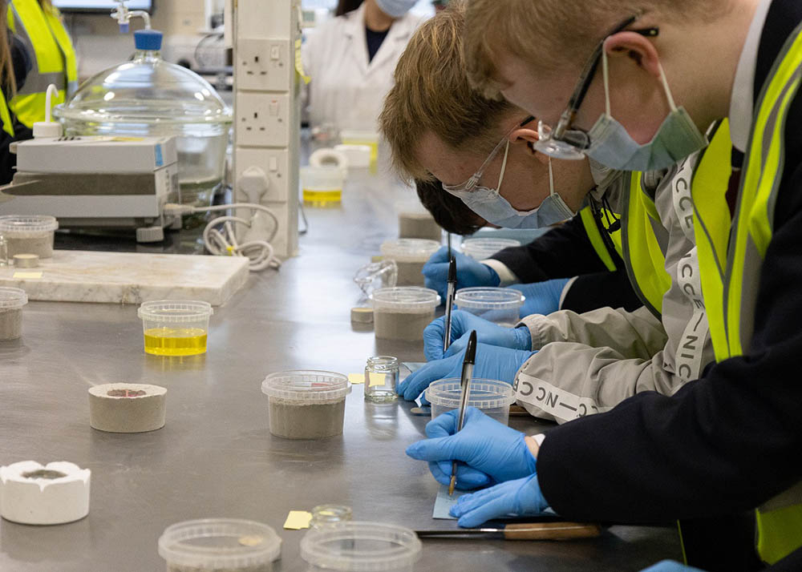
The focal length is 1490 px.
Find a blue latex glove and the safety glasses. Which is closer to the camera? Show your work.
Blue latex glove: pixel (453, 368), depth ~ 163.9 cm
Safety glasses: pixel (564, 128), depth ~ 125.6 cm
Compare the depths: 125.6 < 163.9
Closer: safety glasses
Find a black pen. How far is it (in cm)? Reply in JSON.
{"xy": [464, 394], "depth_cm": 140.1}
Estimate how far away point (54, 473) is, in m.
1.30
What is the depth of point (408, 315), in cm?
190.6
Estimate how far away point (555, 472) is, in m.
1.26
